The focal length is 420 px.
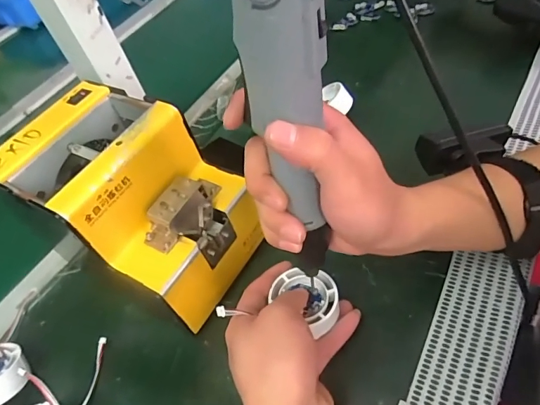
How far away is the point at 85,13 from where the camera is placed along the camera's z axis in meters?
0.394

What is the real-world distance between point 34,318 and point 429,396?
1.191 feet

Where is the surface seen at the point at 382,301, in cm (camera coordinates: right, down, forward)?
(9.6, 8.4, 35.1)

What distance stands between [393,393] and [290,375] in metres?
0.111

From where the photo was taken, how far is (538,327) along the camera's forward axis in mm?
504

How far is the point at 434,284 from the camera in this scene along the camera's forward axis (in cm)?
34.6

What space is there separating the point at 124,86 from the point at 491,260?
0.391m

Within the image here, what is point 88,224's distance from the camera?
0.301 metres

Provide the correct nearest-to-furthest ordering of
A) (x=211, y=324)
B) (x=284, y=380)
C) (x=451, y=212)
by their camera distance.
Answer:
(x=284, y=380)
(x=451, y=212)
(x=211, y=324)

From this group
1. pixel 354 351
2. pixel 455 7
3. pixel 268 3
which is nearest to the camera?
pixel 268 3

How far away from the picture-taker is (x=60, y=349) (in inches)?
15.17

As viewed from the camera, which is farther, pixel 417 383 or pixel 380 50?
pixel 380 50

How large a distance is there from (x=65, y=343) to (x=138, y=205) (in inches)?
6.26

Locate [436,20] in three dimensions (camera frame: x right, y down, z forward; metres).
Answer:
(0.251, -0.275, 0.624)

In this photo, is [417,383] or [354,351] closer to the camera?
[417,383]

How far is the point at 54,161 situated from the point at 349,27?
48.5cm

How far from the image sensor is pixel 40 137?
1.152ft

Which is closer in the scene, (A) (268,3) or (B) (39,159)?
(A) (268,3)

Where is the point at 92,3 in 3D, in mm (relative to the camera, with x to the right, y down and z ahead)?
(-166, -187, 395)

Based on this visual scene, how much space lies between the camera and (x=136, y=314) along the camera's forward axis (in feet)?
1.288

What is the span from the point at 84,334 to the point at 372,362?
26.0 cm

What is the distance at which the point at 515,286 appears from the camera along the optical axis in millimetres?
310

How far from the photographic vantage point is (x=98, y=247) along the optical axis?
0.315 metres
